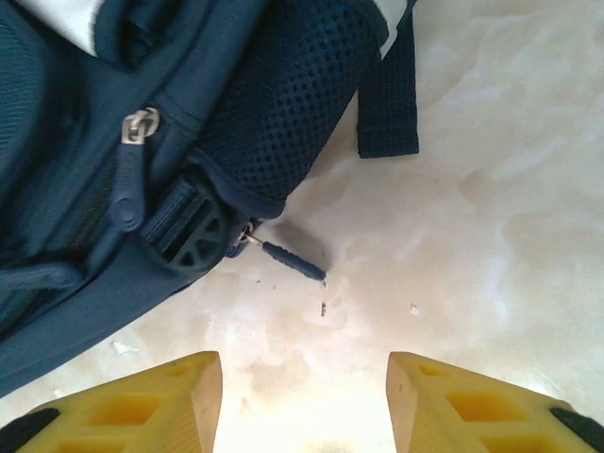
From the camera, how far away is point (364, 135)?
16.1 cm

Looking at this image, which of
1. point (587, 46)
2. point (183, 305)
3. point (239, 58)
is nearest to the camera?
point (239, 58)

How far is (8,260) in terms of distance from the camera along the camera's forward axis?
0.13 meters

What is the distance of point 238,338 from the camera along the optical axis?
180 mm

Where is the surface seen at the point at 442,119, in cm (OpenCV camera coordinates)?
(5.9, -4.7, 15.6)

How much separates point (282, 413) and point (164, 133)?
0.14 m

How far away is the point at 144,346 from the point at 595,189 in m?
0.22

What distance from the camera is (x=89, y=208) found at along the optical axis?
0.13 meters

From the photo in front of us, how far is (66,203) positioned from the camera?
0.416 ft

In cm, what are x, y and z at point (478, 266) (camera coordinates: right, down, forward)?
(7.3, 1.5, 15.3)

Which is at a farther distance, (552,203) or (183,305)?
(183,305)

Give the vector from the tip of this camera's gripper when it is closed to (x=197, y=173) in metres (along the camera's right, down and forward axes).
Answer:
(-0.036, -0.055, 0.031)

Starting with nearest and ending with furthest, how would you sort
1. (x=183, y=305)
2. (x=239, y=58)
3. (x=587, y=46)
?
(x=239, y=58) < (x=587, y=46) < (x=183, y=305)

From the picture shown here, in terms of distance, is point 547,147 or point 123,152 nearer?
point 123,152

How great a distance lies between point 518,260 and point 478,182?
3.5cm

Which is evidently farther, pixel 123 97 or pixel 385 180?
pixel 385 180

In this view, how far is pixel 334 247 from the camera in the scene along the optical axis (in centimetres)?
16.8

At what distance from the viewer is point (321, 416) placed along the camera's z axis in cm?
17.0

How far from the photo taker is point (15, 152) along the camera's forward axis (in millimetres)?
125

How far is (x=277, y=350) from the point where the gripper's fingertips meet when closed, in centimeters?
8.5

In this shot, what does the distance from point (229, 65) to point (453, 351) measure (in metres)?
0.14

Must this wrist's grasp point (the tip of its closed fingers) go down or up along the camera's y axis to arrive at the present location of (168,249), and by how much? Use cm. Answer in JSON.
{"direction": "up", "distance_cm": 2.9}

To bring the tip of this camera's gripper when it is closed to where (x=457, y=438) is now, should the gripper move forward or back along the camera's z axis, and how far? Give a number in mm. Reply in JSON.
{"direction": "back", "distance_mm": 37}

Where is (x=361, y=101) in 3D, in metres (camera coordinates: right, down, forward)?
(0.026, -0.056, 0.162)

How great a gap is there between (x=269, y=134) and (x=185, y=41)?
0.132 feet

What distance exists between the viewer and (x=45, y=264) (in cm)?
12.7

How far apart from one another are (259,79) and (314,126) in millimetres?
23
